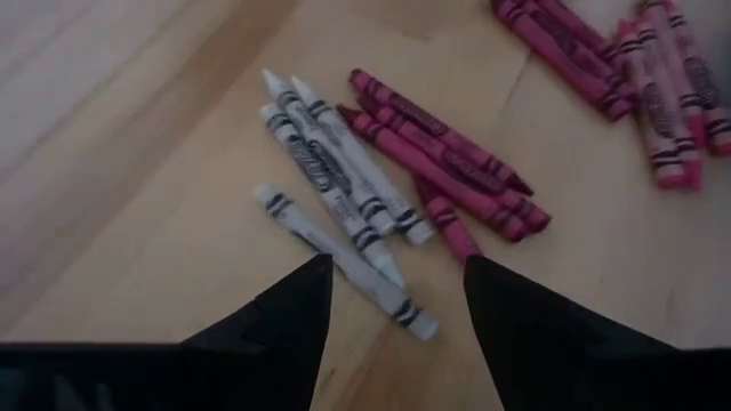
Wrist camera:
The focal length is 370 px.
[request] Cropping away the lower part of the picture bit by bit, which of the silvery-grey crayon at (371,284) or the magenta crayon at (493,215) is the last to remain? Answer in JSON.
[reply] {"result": "the magenta crayon"}
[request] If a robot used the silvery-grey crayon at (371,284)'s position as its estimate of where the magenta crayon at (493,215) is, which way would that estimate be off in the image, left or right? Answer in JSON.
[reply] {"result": "left"}
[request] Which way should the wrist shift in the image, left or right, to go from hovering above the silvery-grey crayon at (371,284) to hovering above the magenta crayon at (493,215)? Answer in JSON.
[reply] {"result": "right"}
